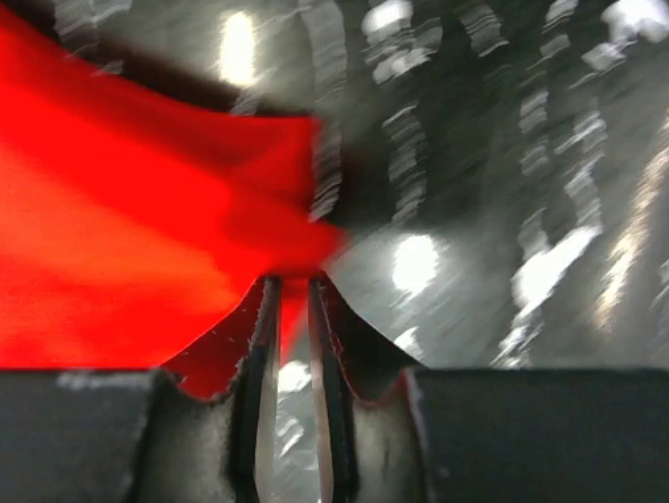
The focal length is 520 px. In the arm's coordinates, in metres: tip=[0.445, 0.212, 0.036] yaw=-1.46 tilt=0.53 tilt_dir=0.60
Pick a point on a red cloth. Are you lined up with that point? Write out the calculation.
Red cloth: at (72, 217)
Going straight down, the gripper lands at: (301, 265)
Offset right in the picture ≈ -0.070 m
Offset up in the picture ≈ 0.013 m
Picture right, in the arm's axes = (cos(yaw), sin(yaw)) = (cos(-1.46), sin(-1.46)) = (0.111, -0.994)
Picture up, in the arm's axes = (-sin(yaw), cos(yaw)) = (0.994, 0.111)
Move = offset right * picture right + offset up * picture up = -0.070 * (0.111, -0.994) + 0.013 * (0.994, 0.111) = (0.005, 0.071) m
Goal = tip + move = (0.445, 0.212) + (0.005, 0.071) = (0.450, 0.283) m
Distance to move = sqrt(0.005^2 + 0.071^2) = 0.071 m
Lined up (within 0.02 m)? 0.071 >= 0.02, so no
